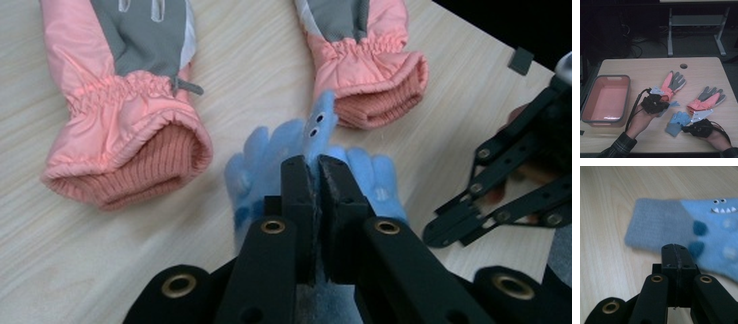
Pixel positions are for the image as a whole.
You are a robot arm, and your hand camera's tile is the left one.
farther from camera: point column 268, row 203 or the blue glove @ column 317, row 124? the blue glove @ column 317, row 124
What's the distance from my viewpoint to point column 231, row 61 in inches? No need to be exact. Spell it out. ten inches
Can you tell how far point column 471, row 228 is from the camera in inches? No need to be exact. Spell it out. seven inches
What's the z-distance of point column 153, row 274 from the camera in inches? No need to be exact. Spell it out. seven inches
what's the real distance point column 231, row 61 to the blue glove @ column 317, row 124
In inches, please. No need to be exact. Spell it out. six inches
Which lies at the greater depth: point column 30, row 293 or point column 169, row 34? point column 169, row 34
Based on this photo, what's the distance between point column 471, row 228 and point column 169, row 34 in inches? No need to be exact. Spell it out. ten inches
Please report the distance between the lens and point column 153, row 204. In inches, please. No need to be exact. Spell it out. eight inches
